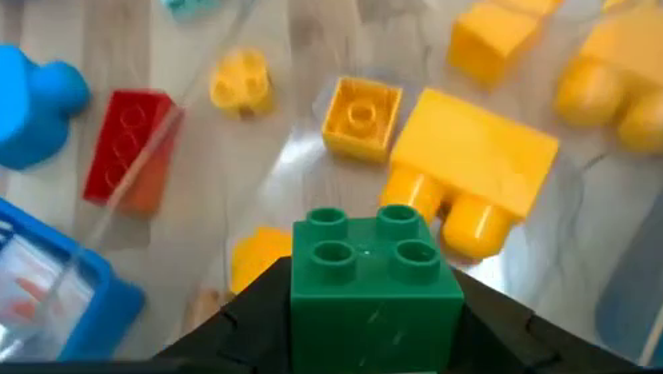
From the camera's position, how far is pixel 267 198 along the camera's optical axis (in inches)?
9.19

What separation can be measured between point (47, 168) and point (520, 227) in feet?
0.881

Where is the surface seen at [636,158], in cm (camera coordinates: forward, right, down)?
(21.6, 15.1, -1.4)

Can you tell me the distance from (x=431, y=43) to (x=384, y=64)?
0.096 feet

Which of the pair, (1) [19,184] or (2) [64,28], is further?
(2) [64,28]

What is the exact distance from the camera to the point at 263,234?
187mm

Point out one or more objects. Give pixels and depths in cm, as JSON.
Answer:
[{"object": "green brick", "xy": [371, 287], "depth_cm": 7.9}]

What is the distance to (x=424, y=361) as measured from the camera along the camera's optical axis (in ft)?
0.273

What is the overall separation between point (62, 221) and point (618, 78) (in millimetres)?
297

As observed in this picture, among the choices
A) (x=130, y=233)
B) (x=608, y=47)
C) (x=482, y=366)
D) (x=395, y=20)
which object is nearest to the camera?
(x=482, y=366)

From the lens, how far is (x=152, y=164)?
23.0 cm

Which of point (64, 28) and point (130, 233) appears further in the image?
point (64, 28)

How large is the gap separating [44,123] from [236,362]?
246 millimetres

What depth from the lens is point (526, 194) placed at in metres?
0.182

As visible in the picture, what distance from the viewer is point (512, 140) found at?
189 mm

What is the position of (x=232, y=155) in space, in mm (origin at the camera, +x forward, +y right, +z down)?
(243, -56, -17)

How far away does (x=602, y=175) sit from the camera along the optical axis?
216 millimetres

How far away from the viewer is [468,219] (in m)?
0.186
